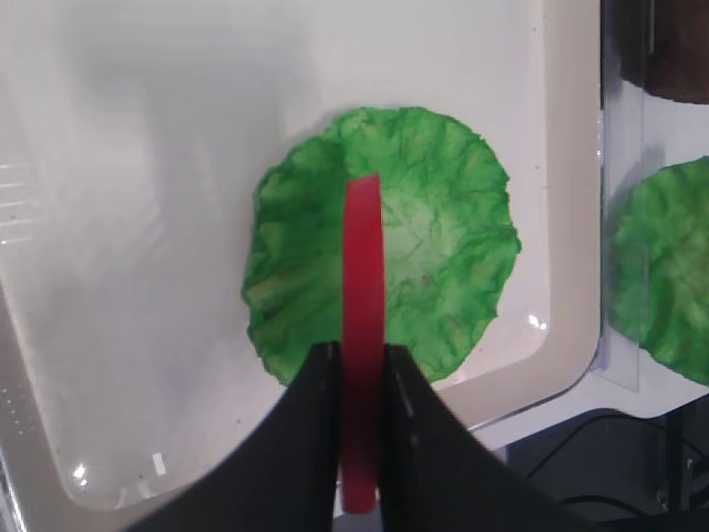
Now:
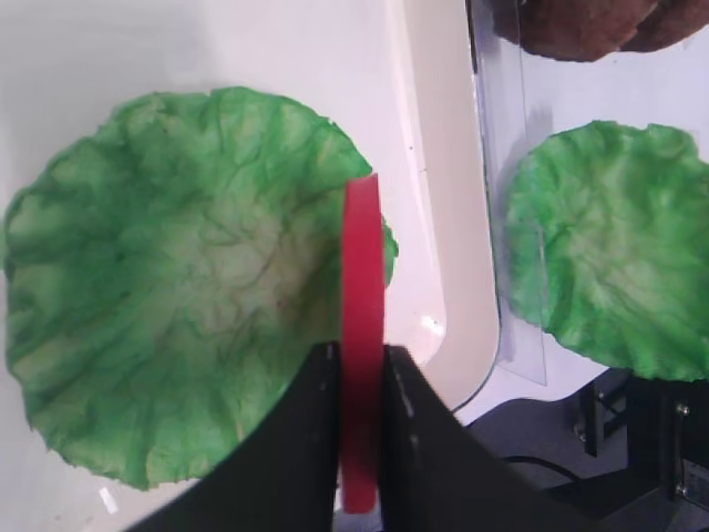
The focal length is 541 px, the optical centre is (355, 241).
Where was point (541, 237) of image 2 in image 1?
[645, 257]
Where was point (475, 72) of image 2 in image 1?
[602, 108]
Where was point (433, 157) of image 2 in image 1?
[555, 177]
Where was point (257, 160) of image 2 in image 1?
[422, 163]
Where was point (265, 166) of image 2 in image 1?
[427, 168]
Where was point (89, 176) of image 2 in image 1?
[311, 163]
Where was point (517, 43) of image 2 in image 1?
[641, 86]
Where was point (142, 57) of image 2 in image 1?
[347, 80]
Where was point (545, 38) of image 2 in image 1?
[667, 83]
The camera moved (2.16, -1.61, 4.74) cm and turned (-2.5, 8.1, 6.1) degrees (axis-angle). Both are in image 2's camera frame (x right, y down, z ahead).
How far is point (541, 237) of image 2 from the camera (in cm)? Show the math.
Match in image 1: (645, 257)
Lens distortion: small
Without the rotation = (645, 257) rotated by (2.5, -8.1, -6.1) degrees = (552, 208)
Parallax in y = 208 - 237 = -29 px
Pixels from centre = 208 - 241 = -33 px
Depth = (focal length · move down - pixels from centre · move ahead) / parallax = (541 · (-1.61) - (-33) · 4.74) / (-29) = (-871.01 - (-156.42)) / (-29) = -714.59 / (-29) = 24.6 cm
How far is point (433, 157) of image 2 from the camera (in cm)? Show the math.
Match in image 1: (555, 177)
Lens distortion: small
Without the rotation = (555, 177) rotated by (2.5, -8.1, -6.1) degrees = (464, 140)
Parallax in x = 464 - 433 = 31 px
Pixels from centre = 464 - 355 = 109 px
Depth = (focal length · move right - pixels from centre · move ahead) / parallax = (541 · 2.16 - 109 · 4.74) / 31 = (1168.56 - 516.66) / 31 = 651.9 / 31 = 21.0 cm
